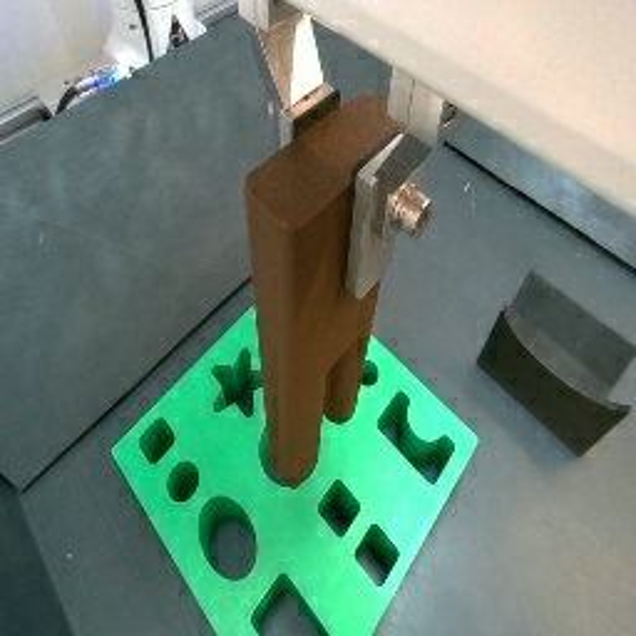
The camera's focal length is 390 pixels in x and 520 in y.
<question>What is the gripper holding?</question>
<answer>A brown two-legged piece</answer>
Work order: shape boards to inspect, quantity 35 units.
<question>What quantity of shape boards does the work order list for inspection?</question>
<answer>The work order lists 35 units.</answer>
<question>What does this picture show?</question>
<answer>A gripper holds a brown two-legged piece over a green board with variously shaped holes, with a dark curved block lying on the grey surface nearby.</answer>
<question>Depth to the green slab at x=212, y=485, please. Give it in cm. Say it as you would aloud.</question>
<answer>Thirty-three centimetres</answer>
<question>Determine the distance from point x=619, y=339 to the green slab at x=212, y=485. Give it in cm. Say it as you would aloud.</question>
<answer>Forty-three centimetres</answer>
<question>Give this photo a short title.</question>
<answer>Robot gripper over a shape board</answer>
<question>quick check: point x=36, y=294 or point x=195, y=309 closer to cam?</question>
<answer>Point x=36, y=294</answer>
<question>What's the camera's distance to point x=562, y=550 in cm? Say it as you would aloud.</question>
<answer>Thirty-five centimetres</answer>
